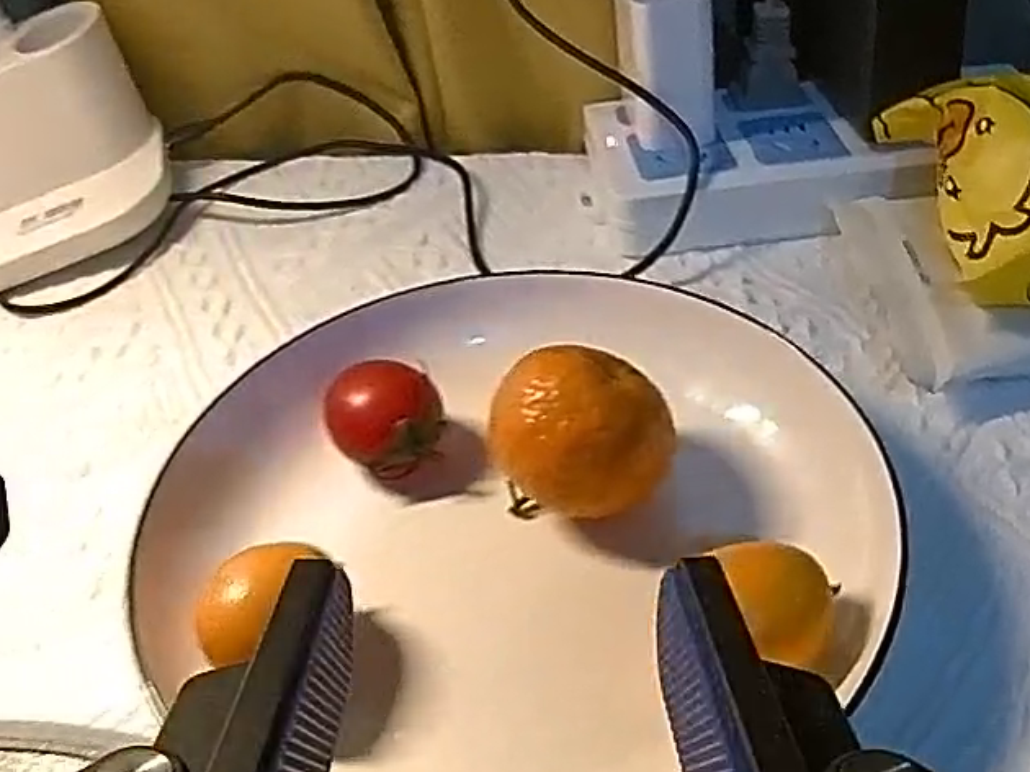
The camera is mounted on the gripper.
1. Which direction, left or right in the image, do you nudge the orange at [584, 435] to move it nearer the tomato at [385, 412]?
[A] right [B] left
[B]
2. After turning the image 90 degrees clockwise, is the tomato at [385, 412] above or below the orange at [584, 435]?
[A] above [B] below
[A]
